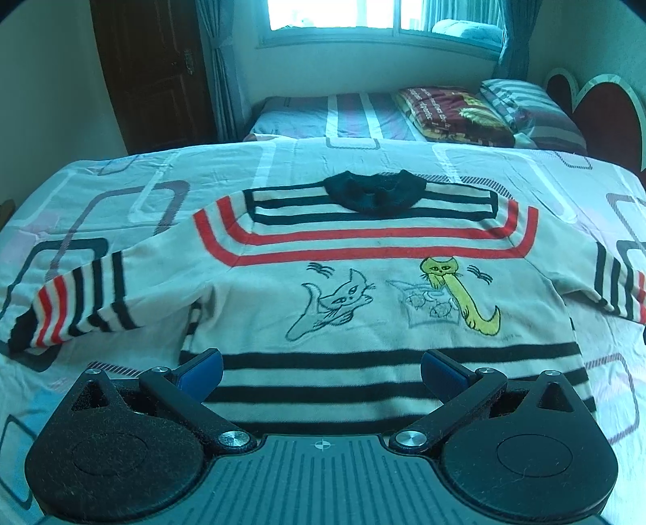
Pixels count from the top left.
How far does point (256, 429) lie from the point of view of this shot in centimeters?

22.7

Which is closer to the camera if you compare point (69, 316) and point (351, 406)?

point (351, 406)

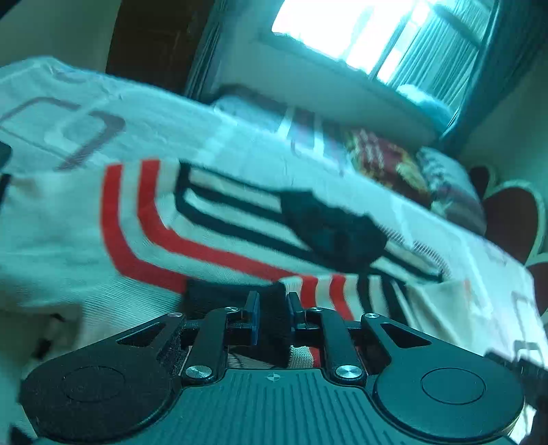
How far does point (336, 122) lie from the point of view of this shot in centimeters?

166.5

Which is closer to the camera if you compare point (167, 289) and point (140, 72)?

point (167, 289)

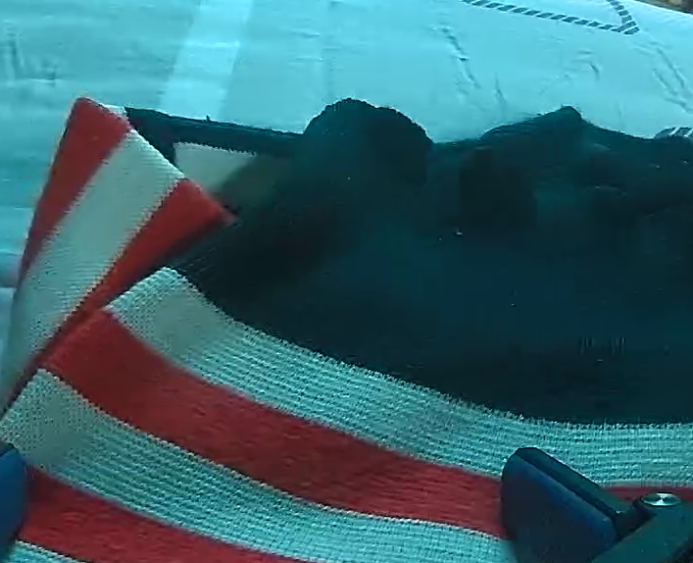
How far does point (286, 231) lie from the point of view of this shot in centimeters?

17.4

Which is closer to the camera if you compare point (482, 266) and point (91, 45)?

point (482, 266)

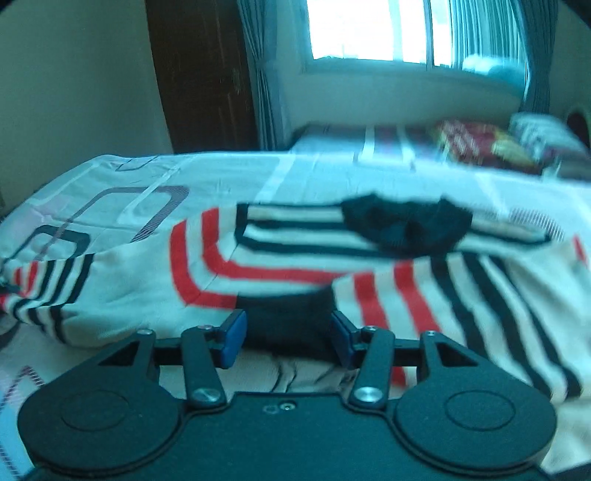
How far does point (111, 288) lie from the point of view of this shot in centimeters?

24.7

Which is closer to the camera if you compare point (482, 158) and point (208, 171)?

point (208, 171)

